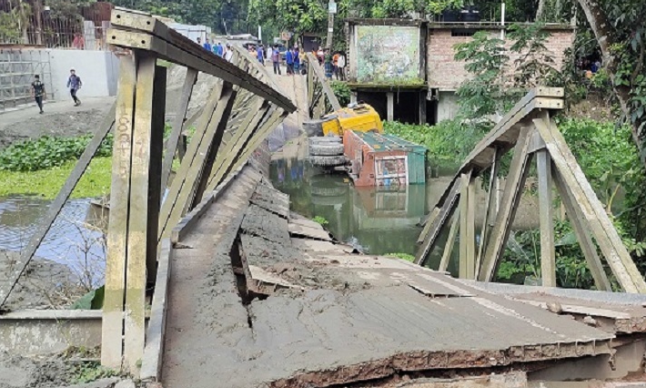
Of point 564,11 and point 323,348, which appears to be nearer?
point 323,348

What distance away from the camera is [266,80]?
16973 millimetres

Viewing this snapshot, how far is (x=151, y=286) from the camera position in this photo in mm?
4276

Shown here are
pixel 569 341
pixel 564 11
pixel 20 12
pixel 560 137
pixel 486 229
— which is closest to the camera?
pixel 569 341

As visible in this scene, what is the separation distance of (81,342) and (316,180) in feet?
50.5

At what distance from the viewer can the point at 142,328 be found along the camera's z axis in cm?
281

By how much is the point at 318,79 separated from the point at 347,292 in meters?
21.2

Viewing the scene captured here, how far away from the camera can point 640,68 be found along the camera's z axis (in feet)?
20.8

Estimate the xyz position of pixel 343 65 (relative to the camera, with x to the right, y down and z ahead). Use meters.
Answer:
(0.90, -5.64, 27.54)

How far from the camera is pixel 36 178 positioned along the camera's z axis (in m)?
14.8

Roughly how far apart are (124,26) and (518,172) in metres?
3.00

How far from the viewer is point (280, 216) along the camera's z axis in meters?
7.61

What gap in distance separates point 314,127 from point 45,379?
18751 millimetres

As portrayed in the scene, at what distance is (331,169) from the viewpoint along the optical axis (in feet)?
62.3

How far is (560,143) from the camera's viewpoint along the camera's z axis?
164 inches

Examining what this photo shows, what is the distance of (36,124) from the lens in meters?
20.4

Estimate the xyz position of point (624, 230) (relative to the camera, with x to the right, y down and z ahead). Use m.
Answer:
(3.75, 0.46, 7.78)

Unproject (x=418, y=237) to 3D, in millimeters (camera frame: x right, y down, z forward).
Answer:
(1941, 874, 12691)

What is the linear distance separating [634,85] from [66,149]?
1507 centimetres

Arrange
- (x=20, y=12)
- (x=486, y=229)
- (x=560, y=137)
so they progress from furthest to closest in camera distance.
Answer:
(x=20, y=12), (x=486, y=229), (x=560, y=137)

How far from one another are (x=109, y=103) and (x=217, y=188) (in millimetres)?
21097
